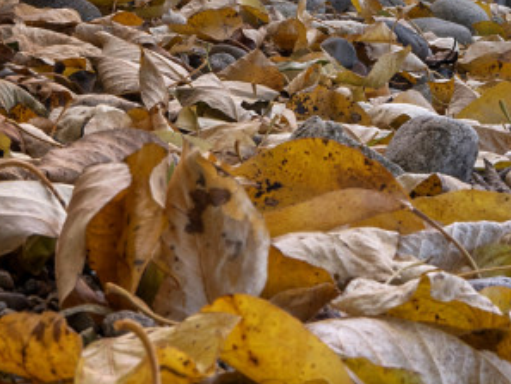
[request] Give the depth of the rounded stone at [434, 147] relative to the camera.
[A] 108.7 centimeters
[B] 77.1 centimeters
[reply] B
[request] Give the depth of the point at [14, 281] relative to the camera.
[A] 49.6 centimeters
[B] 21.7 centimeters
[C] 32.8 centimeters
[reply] A
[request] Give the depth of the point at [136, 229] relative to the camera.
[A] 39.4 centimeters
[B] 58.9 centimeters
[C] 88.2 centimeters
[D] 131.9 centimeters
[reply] A
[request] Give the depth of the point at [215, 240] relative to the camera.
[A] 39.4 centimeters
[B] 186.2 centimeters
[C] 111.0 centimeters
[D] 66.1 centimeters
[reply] A
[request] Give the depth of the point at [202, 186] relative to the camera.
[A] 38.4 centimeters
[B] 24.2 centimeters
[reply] A
